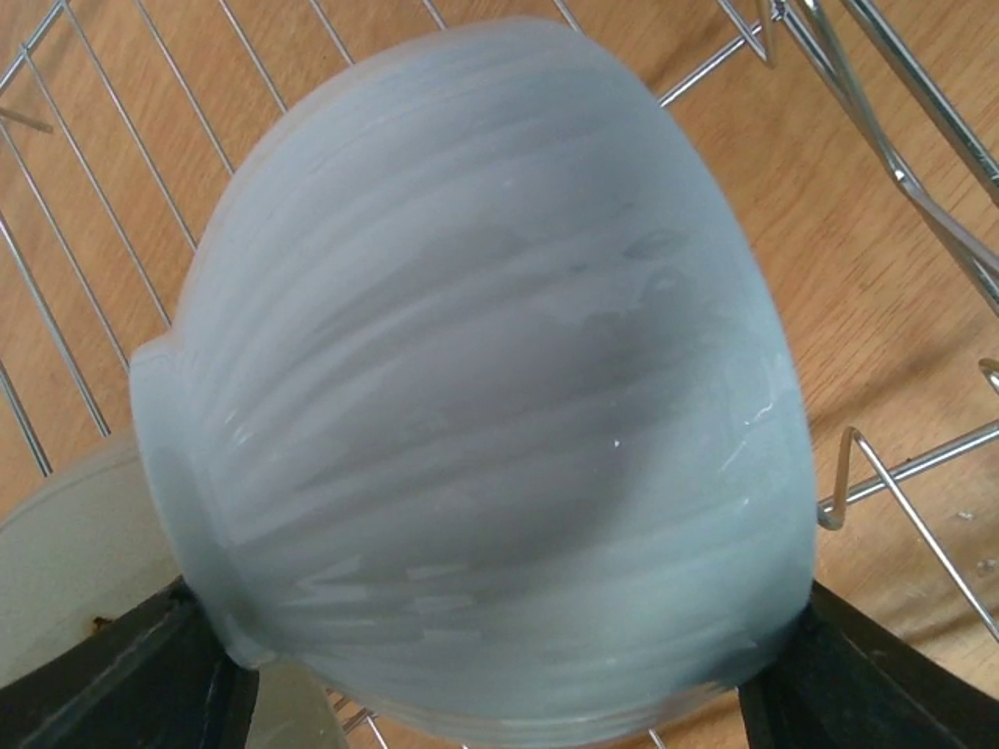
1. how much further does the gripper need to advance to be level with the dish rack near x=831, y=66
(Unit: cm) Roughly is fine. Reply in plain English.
Looking down the gripper's axis, the fingertips are behind the dish rack near x=831, y=66 by 11 cm.
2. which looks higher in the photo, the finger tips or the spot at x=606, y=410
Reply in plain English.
In the photo, the spot at x=606, y=410 appears higher than the finger tips.
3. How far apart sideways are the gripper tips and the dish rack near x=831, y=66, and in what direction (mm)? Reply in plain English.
For the fingers to line up with the dish rack near x=831, y=66, the hand should shift 89 mm to the right.
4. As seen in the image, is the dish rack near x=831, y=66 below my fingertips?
No.
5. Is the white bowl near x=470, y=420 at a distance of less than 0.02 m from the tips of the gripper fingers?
No
